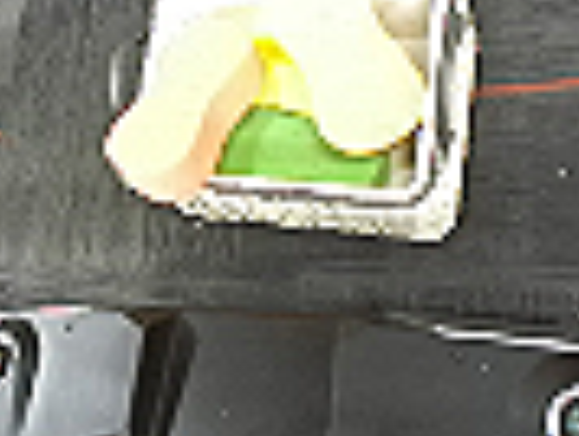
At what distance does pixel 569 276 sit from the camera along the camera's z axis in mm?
676

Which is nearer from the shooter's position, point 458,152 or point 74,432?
point 74,432

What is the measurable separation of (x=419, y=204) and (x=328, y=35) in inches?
7.76

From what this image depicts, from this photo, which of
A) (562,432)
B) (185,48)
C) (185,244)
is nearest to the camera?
(562,432)

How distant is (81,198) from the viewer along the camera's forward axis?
0.94 m

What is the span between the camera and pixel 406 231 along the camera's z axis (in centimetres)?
68.8

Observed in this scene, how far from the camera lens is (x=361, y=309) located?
742mm

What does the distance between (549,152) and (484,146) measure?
7.0 cm

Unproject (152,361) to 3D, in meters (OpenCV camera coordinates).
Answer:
(-0.133, 0.139, 0.547)

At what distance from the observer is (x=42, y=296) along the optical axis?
922mm

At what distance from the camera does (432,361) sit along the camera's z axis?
1.476ft

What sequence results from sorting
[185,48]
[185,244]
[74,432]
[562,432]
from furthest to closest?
[185,244] → [185,48] → [74,432] → [562,432]

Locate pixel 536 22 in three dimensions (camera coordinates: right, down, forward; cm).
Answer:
(30.6, -24.5, 74.7)

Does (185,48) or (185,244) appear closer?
(185,48)

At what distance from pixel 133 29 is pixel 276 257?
0.50 metres

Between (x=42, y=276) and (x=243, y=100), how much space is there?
1.668 feet

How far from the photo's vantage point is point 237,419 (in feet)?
1.72

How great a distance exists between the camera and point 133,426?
0.52m

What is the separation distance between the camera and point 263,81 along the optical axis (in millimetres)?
728

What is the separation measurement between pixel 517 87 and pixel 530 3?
4.51 inches

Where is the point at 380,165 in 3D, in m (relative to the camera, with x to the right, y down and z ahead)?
(0.105, -0.062, 0.686)

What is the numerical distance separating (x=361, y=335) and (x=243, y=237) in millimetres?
378

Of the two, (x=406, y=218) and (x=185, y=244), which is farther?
(x=185, y=244)
